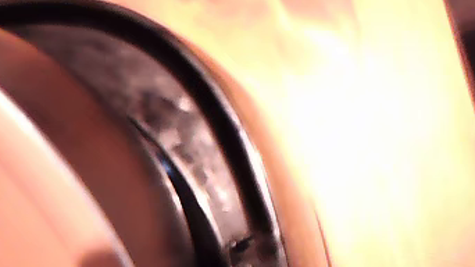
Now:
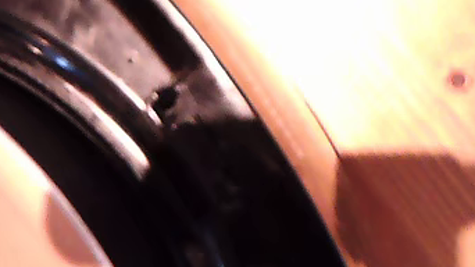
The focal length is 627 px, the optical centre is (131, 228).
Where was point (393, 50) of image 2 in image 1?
[409, 253]
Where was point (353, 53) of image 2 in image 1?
[378, 242]
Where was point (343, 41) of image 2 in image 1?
[374, 229]
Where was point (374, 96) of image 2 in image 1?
out of view
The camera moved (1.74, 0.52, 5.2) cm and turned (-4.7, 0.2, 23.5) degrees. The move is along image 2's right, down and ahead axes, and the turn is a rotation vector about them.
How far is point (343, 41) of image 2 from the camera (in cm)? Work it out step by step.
Same point in image 1: (374, 229)
Lens distortion: small
Corrected for the turn = (374, 229) rotated by (4.7, -0.2, -23.5) degrees = (343, 81)
Parallax in y = 81 - 41 = 40 px
Pixels from centre = 81 - 228 = -147 px
Depth = (focal length * move down - pixels from centre * move ahead) / parallax = (627 * 0.52 - (-147) * 5.2) / 40 = (326.04 - (-764.4)) / 40 = 1090.44 / 40 = 27.3 cm
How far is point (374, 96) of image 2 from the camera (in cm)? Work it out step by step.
Same point in image 1: out of view, so can't triangulate
Depth: about 27.8 cm
